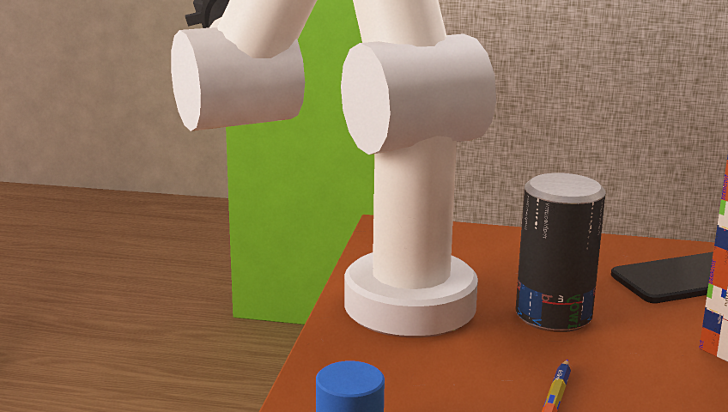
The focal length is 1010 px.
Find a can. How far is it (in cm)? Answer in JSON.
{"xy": [559, 251], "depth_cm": 81.9}
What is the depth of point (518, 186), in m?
1.201
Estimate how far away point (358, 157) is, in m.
2.290
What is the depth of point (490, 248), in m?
1.015
